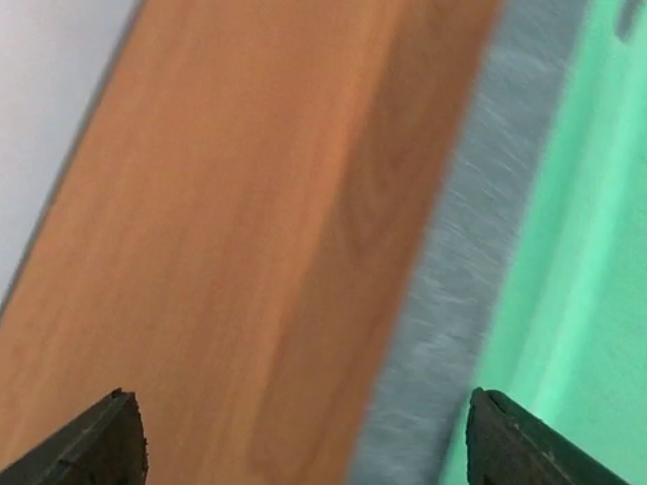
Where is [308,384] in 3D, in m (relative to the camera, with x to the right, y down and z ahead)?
(-0.005, 0.051, 0.195)

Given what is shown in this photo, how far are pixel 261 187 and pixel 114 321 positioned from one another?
96mm

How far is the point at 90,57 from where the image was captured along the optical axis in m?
0.335

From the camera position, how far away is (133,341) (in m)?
0.240

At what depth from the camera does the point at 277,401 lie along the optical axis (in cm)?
19.9

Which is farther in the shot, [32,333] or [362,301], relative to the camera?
[32,333]

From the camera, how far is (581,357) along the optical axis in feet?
0.508

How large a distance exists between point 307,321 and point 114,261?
0.375ft

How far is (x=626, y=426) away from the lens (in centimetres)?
14.7

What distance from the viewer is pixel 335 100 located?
0.223 metres

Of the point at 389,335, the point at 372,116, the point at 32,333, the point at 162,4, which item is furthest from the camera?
the point at 162,4

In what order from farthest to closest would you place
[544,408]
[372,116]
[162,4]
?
[162,4]
[372,116]
[544,408]

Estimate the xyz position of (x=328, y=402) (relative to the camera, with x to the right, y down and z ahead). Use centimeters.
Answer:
(0.1, 5.6, 19.0)

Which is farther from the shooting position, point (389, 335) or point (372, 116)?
point (372, 116)

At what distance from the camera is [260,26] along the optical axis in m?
0.256

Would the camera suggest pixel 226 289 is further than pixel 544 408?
Yes

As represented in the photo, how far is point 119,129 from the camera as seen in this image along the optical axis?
0.286 m

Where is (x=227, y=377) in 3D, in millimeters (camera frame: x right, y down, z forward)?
(-38, 53, 212)

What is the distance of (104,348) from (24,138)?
0.153 metres

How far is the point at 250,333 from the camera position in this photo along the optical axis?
21.2 centimetres

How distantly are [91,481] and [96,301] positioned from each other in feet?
0.643

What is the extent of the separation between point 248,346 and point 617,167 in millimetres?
140

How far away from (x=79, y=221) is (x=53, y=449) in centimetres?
23.4
